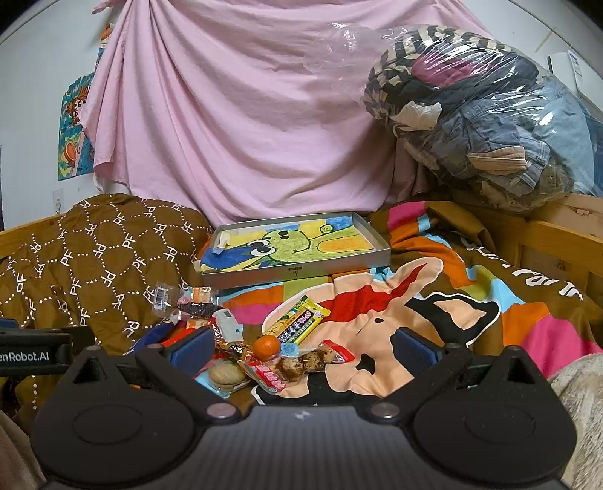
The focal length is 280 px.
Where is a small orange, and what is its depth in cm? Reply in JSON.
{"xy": [267, 346], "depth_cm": 35.2}
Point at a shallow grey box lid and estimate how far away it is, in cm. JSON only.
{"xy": [302, 270], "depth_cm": 49.1}
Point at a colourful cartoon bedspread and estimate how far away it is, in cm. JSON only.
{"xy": [433, 320], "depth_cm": 31.8}
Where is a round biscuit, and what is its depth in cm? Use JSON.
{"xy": [226, 375], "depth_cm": 32.1}
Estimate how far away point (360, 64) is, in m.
0.550
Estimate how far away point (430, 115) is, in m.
0.454
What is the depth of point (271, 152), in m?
0.687
